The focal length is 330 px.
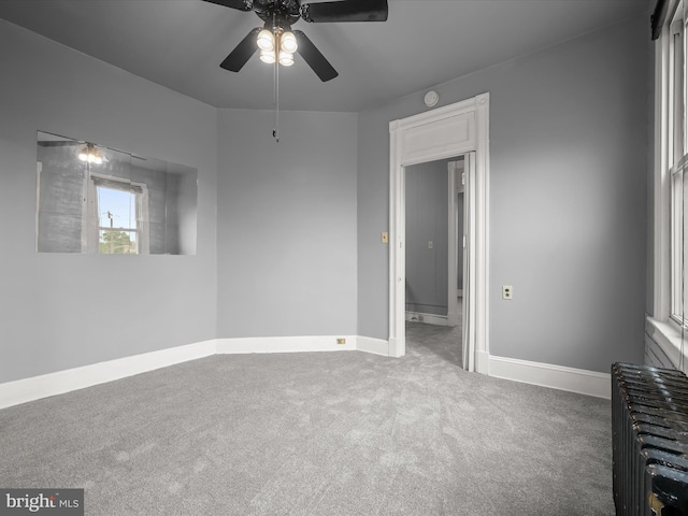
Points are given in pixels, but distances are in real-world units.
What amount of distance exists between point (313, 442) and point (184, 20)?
3.00 meters

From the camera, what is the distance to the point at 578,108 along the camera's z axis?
2650 mm

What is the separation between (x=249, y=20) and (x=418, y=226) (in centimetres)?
407

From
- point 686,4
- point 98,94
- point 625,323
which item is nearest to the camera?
point 686,4

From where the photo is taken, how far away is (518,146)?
294 cm

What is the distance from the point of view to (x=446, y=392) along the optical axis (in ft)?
8.69

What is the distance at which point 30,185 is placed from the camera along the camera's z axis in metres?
2.55

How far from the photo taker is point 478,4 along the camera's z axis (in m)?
2.27

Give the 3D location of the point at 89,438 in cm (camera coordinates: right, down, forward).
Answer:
(-151, 107, 197)

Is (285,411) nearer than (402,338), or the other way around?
(285,411)

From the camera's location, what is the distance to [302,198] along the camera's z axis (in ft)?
13.1

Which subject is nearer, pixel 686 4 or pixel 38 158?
pixel 686 4

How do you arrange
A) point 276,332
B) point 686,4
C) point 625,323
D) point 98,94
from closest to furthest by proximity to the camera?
point 686,4
point 625,323
point 98,94
point 276,332

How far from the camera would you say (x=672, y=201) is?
1.95 m

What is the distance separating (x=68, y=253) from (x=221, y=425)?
6.43ft

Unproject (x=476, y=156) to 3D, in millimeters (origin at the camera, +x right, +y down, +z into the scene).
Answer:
(1251, -957, 3127)

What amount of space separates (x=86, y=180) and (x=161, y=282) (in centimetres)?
112

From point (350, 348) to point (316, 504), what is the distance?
2.52 meters

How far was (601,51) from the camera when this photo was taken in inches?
100

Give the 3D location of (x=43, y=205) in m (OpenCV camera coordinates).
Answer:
(-2.36, -0.41, 2.61)

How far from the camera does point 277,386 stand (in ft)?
9.11

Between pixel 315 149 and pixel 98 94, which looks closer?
pixel 98 94

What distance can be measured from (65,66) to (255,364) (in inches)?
121
